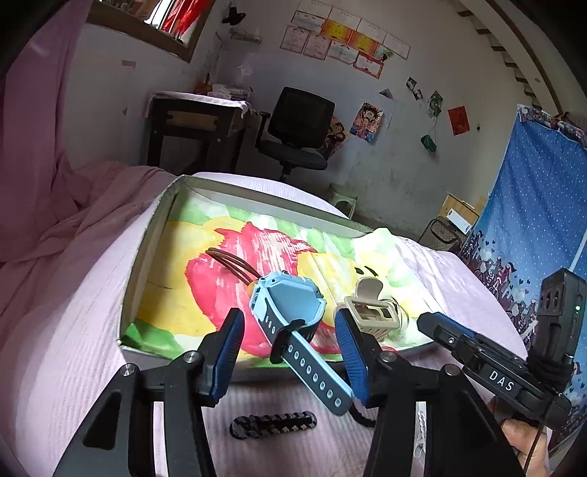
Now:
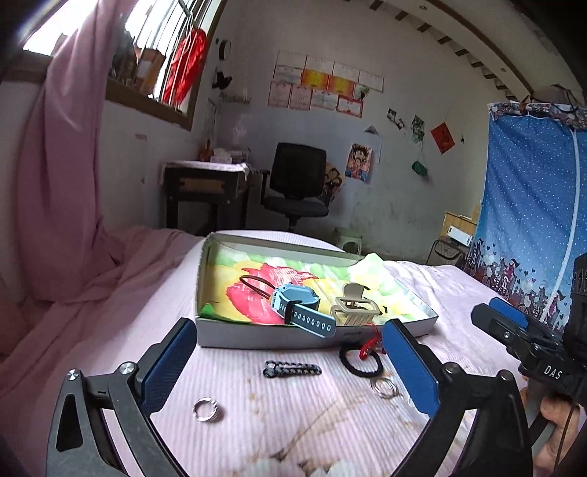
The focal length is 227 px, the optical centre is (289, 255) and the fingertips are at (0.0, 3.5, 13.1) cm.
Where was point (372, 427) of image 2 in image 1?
out of view
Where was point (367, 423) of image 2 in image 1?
out of view
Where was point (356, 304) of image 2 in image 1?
[371, 310]
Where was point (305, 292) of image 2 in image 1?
[305, 291]
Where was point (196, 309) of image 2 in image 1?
[122, 316]
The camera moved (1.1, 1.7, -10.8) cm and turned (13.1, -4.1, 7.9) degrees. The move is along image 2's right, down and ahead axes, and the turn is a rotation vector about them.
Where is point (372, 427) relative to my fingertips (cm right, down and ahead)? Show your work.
In image 1: out of view, so can't triangulate
Estimated depth ≈ 13.3 cm
Right of the camera ≈ 6.6 cm
Down from the camera ≈ 13.7 cm
Offset = (right, down, depth) - fingertips = (6.6, 13.7, 13.3) - (0.0, 3.5, 13.1) = (6.6, 10.2, 0.2) cm
Would the fingertips close on that exact spot? no
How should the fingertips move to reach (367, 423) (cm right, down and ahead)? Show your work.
In image 1: out of view, so can't triangulate
Estimated depth ≈ 13.8 cm
Right of the camera ≈ 6.3 cm
Down from the camera ≈ 13.5 cm
Offset = (right, down, depth) - fingertips = (6.3, 13.5, 13.8) - (0.0, 3.5, 13.1) = (6.3, 10.0, 0.7) cm
Would the fingertips close on that exact spot? no
